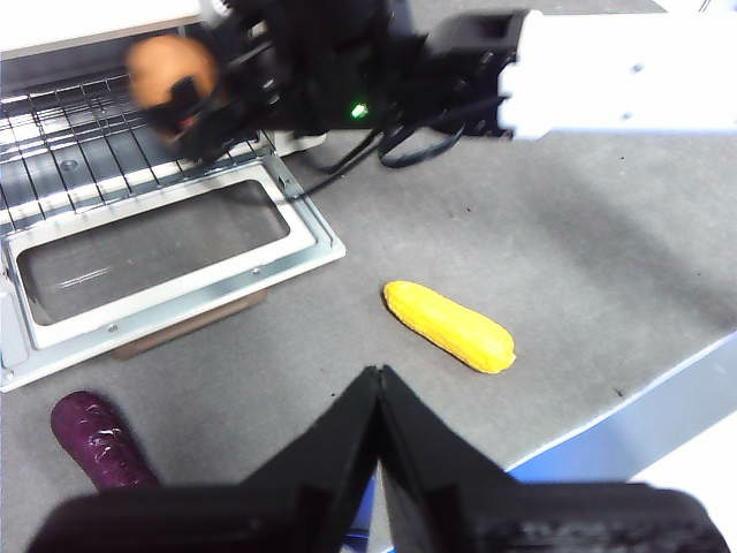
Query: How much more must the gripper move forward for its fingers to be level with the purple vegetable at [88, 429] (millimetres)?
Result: The approach-axis offset between the TCP and the purple vegetable at [88, 429] is 211 mm.
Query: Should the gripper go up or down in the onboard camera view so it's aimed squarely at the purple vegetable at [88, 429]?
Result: Judging by the wrist camera, the tool tip reaches alignment with the purple vegetable at [88, 429] by moving down.
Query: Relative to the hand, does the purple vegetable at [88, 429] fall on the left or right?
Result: In the photo, the purple vegetable at [88, 429] is found to the left of the gripper.
